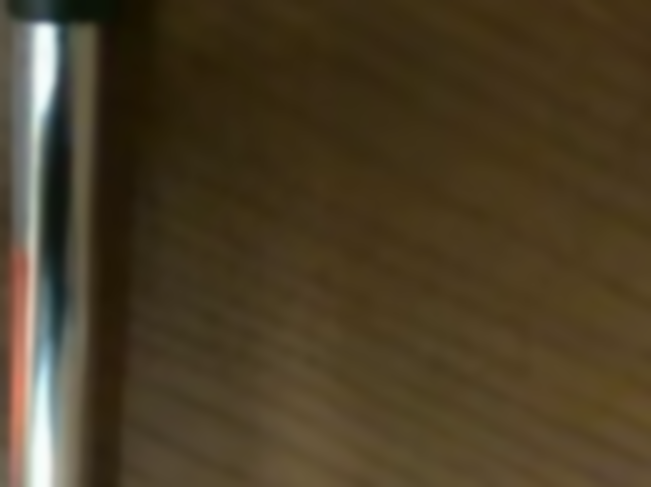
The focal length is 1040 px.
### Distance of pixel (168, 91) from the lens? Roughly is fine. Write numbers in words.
twelve centimetres

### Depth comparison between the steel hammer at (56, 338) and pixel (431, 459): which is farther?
pixel (431, 459)

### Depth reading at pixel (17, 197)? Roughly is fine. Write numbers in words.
eleven centimetres

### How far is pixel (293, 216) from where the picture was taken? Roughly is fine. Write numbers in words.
thirteen centimetres

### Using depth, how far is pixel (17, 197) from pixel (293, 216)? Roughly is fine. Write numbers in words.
three centimetres

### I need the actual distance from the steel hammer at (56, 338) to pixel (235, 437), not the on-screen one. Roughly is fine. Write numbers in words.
three centimetres

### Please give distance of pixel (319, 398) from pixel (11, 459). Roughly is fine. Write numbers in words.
four centimetres

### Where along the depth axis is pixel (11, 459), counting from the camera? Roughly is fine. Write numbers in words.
twelve centimetres

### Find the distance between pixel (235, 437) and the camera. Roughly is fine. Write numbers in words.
fourteen centimetres

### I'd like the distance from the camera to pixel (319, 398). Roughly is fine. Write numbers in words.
fourteen centimetres

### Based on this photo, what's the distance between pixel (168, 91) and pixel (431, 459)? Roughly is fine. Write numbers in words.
six centimetres

